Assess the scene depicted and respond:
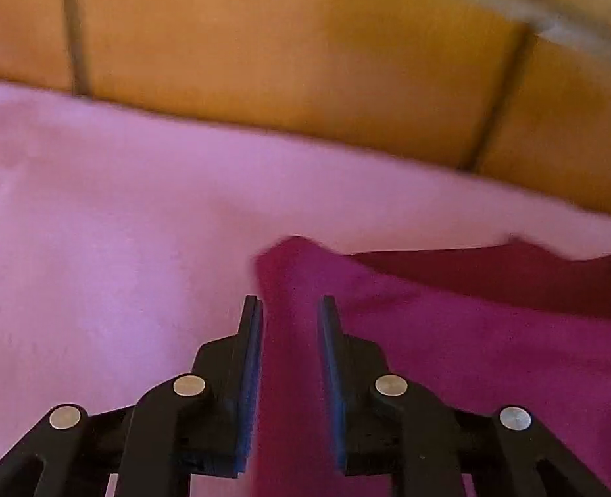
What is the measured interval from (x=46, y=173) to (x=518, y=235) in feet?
1.152

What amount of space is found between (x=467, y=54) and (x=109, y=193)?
292 millimetres

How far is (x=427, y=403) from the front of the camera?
78mm

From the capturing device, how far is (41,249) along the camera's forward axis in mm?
201

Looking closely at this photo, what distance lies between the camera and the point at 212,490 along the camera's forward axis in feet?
0.463

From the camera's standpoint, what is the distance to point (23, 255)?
0.196 meters

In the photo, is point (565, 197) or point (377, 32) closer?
point (377, 32)

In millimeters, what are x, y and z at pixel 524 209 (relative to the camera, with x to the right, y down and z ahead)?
(184, -29, 304)

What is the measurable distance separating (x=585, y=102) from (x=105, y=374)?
423 millimetres

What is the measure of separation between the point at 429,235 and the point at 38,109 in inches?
13.66

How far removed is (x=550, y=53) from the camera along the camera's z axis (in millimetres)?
267

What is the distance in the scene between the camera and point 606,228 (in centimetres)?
31.1

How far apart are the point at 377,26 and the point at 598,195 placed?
0.317m

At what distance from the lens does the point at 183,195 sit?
0.821 ft

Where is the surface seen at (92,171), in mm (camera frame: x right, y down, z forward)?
(-149, -51, 252)

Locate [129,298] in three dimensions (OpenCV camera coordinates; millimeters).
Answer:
(-90, 27, 194)

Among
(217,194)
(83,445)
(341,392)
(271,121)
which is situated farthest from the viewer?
(271,121)

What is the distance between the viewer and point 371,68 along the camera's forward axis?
1.000ft

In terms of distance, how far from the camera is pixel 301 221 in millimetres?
252

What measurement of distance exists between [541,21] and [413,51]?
116 mm

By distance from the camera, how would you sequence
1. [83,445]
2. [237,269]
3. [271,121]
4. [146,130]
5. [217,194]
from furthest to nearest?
[271,121] → [146,130] → [217,194] → [237,269] → [83,445]

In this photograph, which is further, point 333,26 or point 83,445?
point 333,26

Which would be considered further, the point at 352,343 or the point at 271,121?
the point at 271,121
